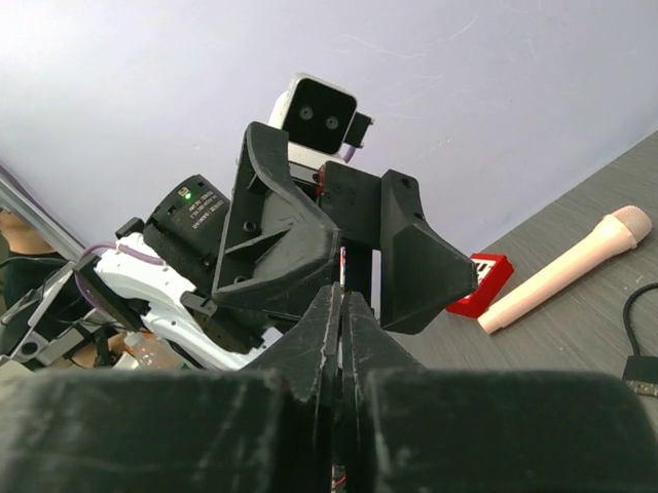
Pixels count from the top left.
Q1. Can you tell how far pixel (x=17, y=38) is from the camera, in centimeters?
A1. 63.7

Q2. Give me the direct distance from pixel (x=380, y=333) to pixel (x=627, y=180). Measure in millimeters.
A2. 676

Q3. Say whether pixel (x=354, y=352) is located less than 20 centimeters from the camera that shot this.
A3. yes

